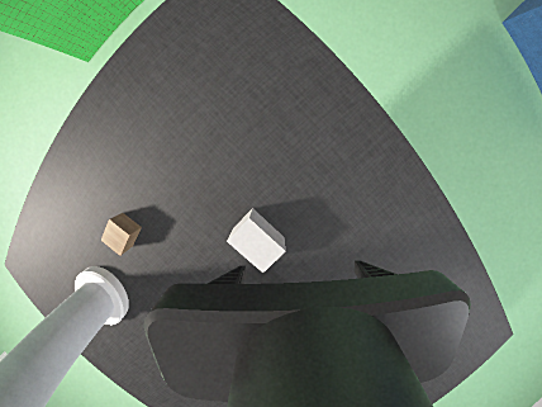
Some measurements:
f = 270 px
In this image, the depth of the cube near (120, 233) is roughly 279 millimeters.
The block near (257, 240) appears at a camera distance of 265 millimeters.
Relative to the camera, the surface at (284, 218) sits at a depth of 305 millimeters.
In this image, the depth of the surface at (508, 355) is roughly 1301 millimeters.
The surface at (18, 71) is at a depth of 938 millimeters.
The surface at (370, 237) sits 308 millimeters from the camera.
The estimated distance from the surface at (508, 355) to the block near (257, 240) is 2476 millimeters.
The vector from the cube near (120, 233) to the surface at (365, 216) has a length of 288 millimeters.
